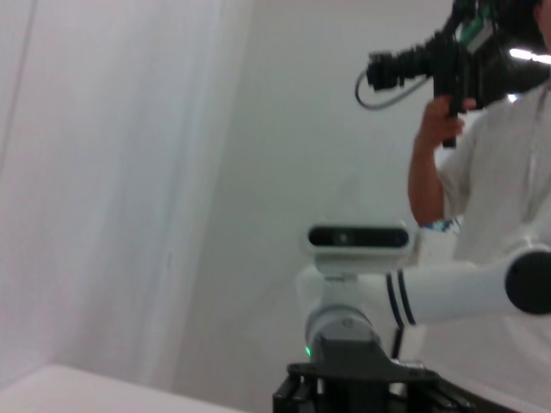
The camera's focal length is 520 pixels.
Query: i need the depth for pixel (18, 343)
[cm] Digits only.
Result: 72.4
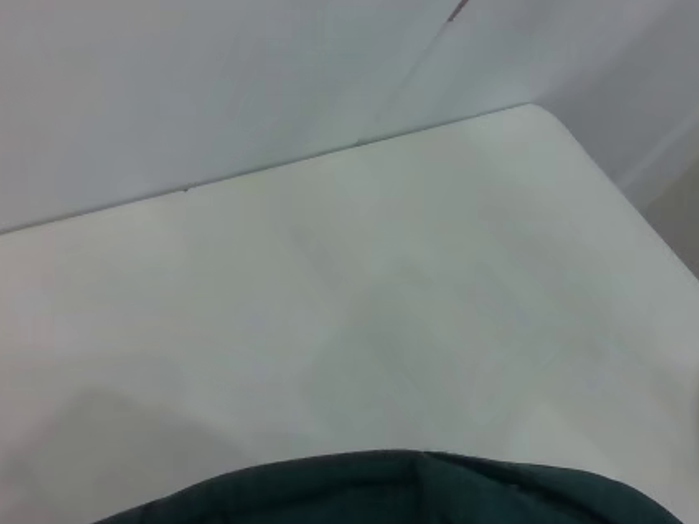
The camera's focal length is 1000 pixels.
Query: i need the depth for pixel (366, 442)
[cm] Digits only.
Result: 49.4
